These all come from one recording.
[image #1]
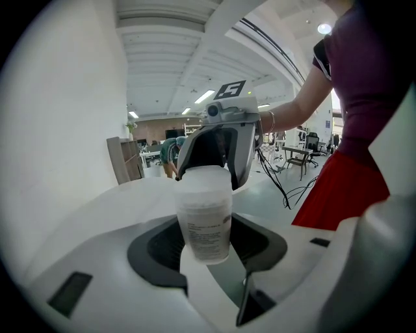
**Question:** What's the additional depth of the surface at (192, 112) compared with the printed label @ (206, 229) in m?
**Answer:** 4.64 m

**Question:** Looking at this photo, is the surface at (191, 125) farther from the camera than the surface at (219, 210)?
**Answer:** yes

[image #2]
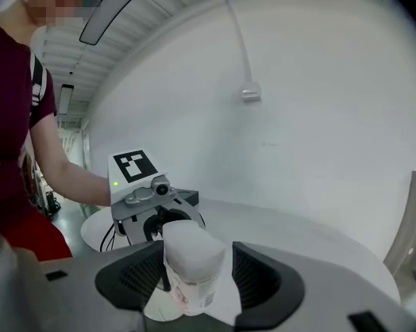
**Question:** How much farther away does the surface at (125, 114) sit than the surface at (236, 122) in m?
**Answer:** 0.48 m

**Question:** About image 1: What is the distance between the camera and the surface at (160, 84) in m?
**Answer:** 2.22 m

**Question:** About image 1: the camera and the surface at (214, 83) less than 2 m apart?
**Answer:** no

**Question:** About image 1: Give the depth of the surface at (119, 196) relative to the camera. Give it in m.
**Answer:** 0.33 m

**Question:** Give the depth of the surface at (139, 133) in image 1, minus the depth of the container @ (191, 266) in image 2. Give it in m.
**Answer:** 4.07 m

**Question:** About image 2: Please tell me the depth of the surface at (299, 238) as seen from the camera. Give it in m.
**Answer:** 0.32 m

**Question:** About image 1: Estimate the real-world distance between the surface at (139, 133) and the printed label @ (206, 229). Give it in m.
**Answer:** 5.52 m

